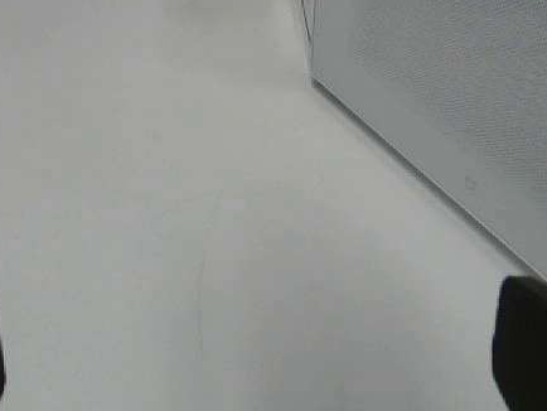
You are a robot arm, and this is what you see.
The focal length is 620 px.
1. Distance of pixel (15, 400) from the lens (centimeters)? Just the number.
37.2
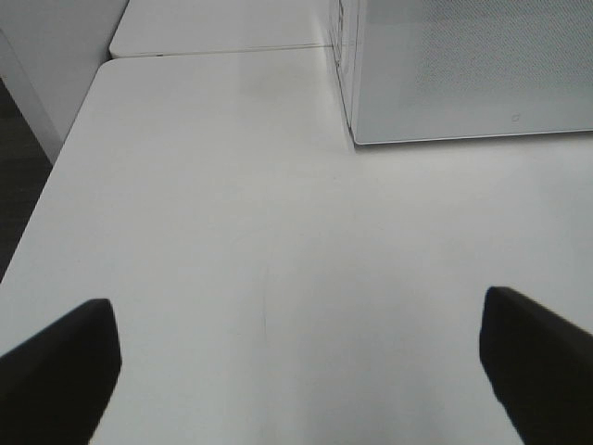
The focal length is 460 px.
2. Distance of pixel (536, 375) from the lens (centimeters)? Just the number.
9.7
